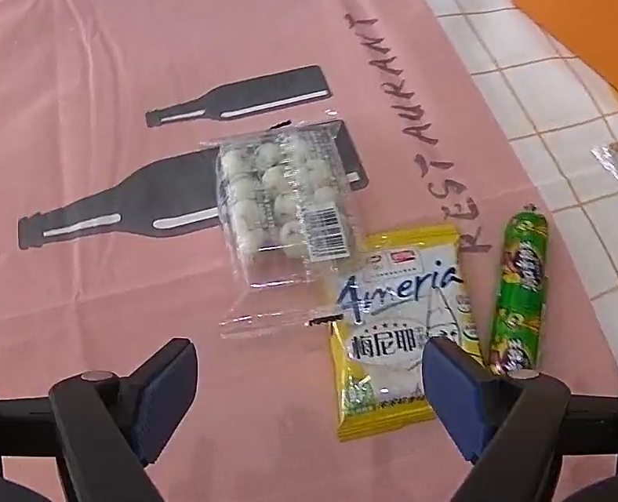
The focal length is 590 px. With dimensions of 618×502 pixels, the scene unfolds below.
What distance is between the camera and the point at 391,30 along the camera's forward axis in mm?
329

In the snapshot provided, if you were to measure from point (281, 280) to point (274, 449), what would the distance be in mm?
70

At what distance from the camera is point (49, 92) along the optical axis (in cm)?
30.3

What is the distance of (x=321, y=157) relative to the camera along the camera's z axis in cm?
27.1

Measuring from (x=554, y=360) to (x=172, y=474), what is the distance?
17.3 centimetres

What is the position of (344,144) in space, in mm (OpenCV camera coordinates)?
(18, -54, 294)

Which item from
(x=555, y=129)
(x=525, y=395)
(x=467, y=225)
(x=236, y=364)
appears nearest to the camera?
(x=525, y=395)

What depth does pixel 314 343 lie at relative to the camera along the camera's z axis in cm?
24.7

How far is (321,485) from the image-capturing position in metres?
0.222

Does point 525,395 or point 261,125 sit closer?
point 525,395

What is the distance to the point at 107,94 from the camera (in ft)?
0.991

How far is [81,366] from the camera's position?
0.782 ft

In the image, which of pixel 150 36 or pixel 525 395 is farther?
pixel 150 36

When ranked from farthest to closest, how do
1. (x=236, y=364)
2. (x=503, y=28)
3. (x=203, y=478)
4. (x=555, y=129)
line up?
1. (x=503, y=28)
2. (x=555, y=129)
3. (x=236, y=364)
4. (x=203, y=478)

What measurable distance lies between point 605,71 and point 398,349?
0.740ft

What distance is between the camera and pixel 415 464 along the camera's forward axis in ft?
0.743

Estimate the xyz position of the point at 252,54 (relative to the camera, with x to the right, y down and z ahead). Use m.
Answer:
(-0.032, -0.111, 0.318)

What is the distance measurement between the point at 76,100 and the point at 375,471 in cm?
24.4

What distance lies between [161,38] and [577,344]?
281 mm

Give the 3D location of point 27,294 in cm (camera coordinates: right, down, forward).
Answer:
(-13.1, 2.2, 25.2)

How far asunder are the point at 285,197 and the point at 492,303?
0.345ft

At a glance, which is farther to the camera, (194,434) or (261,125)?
(261,125)

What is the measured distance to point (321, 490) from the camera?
0.724ft
